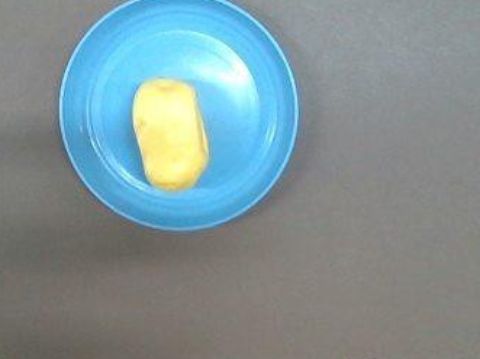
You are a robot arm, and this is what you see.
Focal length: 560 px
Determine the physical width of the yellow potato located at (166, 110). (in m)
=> 0.052 metres.
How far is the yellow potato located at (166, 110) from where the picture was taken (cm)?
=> 43.5 centimetres.
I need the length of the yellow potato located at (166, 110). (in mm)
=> 91 millimetres.
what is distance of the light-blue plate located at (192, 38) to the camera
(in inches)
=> 18.4 inches.
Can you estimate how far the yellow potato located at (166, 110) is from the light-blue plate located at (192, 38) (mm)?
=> 74 millimetres.
